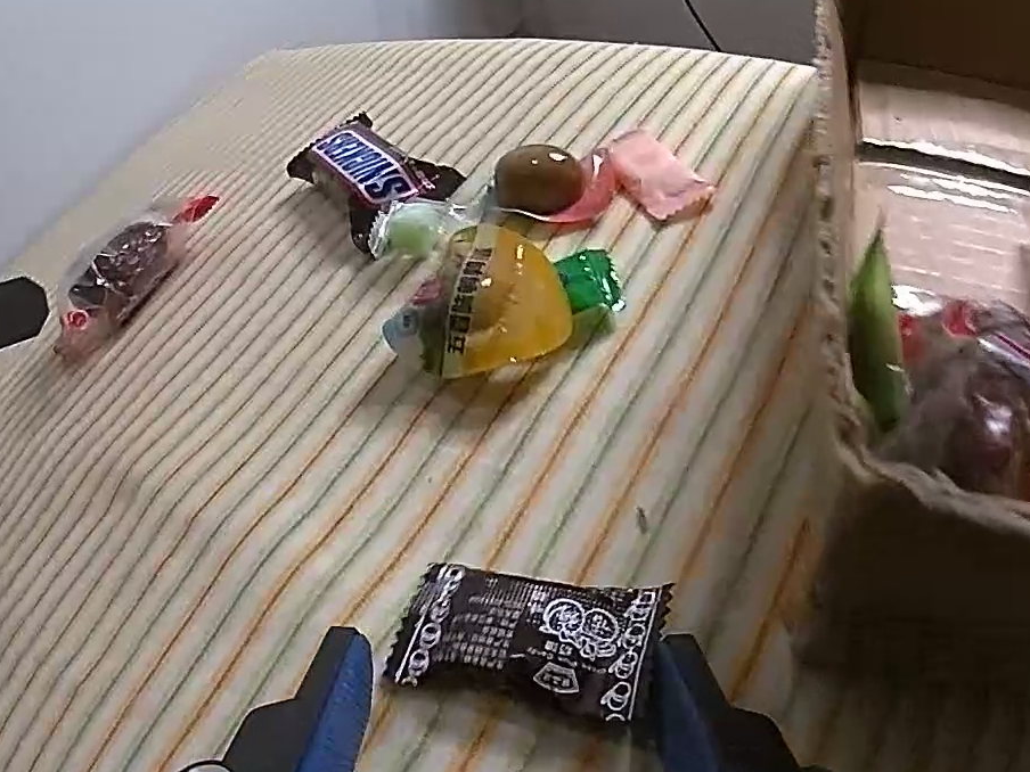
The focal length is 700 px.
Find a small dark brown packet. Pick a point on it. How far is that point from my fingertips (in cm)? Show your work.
Where the fingertips would meet: at (510, 663), depth: about 12.9 cm
Small dark brown packet: at (571, 648), depth: about 12.0 cm
Forward = object depth - fingertip depth = 12.0 - 12.9 = -0.9 cm
Right of the fingertips: about 1.1 cm
Down from the fingertips: about -0.5 cm
Straight-line distance = sqrt(forward^2 + right^2 + down^2) = sqrt((-0.9)^2 + 1.1^2 + (-0.5)^2) = 1.5 cm
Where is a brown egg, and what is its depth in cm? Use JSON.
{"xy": [533, 180], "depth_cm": 19.9}
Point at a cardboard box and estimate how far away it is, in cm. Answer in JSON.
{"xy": [964, 52], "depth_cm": 19.6}
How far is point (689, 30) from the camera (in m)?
0.51
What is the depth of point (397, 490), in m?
0.16
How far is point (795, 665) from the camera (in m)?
0.12
